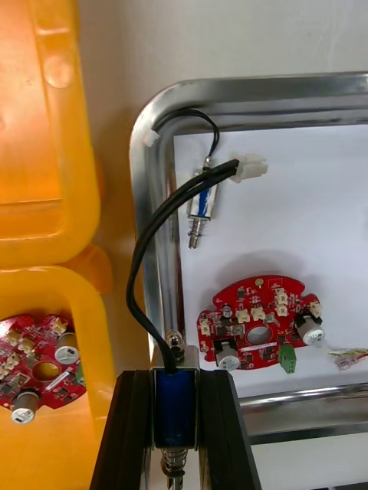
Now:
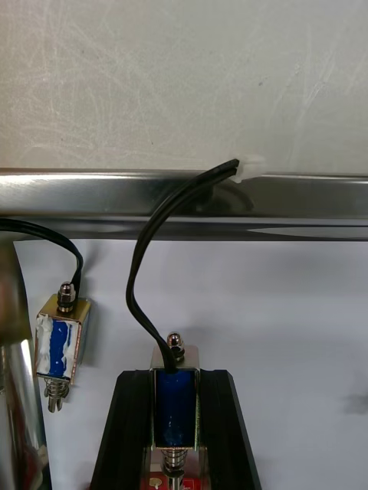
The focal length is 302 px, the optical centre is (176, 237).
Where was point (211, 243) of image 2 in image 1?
[284, 131]
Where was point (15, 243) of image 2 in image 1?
[174, 137]
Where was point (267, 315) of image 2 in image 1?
[316, 175]
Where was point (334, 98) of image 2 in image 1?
[349, 39]
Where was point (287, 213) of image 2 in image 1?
[335, 93]
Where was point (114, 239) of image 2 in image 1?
[230, 131]
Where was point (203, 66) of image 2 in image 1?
[277, 26]
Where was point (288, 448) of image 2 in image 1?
[332, 267]
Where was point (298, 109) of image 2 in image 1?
[329, 47]
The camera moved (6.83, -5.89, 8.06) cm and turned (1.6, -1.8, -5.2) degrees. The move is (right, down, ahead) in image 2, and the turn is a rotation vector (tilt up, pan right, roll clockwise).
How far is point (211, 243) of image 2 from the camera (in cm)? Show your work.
Match in image 1: (284, 131)
Lens distortion: small
Corrected for the turn = (284, 131) rotated by (-1.6, 1.8, 5.2) degrees = (303, 150)
Parallax in y = 150 − 243 = -93 px
Pixels from centre = 150 − 237 = -87 px
Depth = (focal length × move down − pixels from centre × move ahead) ÷ parallax = (302 × (-5.89) − (-87) × 8.06) ÷ (-93) = (-1778.78 − (-701.22)) ÷ (-93) = -1077.56 ÷ (-93) = 11.6 cm
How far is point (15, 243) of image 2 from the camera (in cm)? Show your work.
Match in image 1: (174, 137)
Lens distortion: small
Corrected for the turn = (174, 137) rotated by (-1.6, 1.8, 5.2) degrees = (192, 147)
Parallax in x = 192 − 15 = 177 px
Pixels from centre = 192 − 176 = 16 px
Depth = (focal length × move right − pixels from centre × move ahead) ÷ parallax = (302 × 6.83 − 16 × 8.06) ÷ 177 = (2062.66 − 128.96) ÷ 177 = 1933.7 ÷ 177 = 10.9 cm
